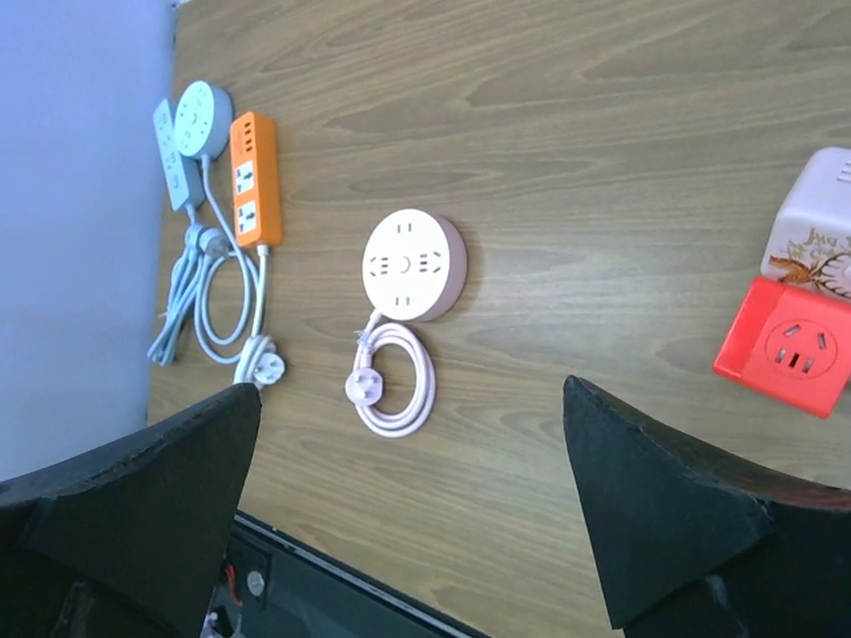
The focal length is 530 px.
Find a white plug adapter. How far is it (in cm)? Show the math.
Position in the image: (807, 253)
Opposite edges: (805, 165), (805, 287)
Apparent size = 287 - 165 = 122 px
Actual size ≈ 6.5 cm
Distance from the camera = focal length · actual size / apparent size = 530 · 6.5 / 122 = 28.2 cm
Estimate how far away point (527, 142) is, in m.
0.43
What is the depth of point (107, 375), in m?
0.81
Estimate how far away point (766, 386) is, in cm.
27.8
